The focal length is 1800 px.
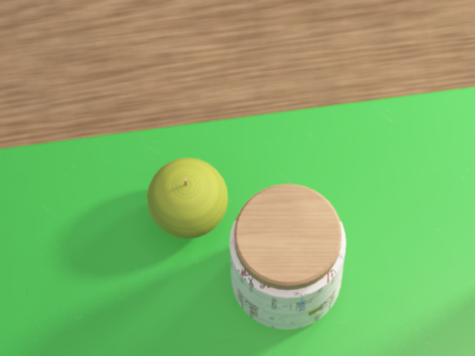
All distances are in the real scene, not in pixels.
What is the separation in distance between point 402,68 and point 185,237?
1132mm

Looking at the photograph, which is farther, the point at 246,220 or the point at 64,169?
the point at 64,169

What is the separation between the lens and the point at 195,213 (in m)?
1.39

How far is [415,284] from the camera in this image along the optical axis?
55.91 inches

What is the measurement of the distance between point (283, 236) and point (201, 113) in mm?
1156

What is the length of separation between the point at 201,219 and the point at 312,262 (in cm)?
11.8

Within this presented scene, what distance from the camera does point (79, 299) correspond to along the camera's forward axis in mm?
1419

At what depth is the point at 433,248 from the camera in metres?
1.43

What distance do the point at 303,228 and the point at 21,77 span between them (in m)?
1.23

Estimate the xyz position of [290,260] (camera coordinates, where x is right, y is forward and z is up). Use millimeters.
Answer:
(39, 1316, -61)

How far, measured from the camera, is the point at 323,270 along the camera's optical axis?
4.311ft

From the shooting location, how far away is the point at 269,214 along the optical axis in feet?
4.36

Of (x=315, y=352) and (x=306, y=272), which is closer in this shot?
(x=306, y=272)

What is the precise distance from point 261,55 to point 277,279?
1215 mm

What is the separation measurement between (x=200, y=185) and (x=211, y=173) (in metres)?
0.02

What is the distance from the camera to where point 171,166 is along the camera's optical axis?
1.40 metres

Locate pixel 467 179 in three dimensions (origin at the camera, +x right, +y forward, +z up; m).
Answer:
(0.186, 1.452, -0.002)

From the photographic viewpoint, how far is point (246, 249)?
51.95 inches

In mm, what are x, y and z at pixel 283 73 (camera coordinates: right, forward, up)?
(63, 2490, 146)

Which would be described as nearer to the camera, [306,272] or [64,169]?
[306,272]

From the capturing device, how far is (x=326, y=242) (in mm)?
1321
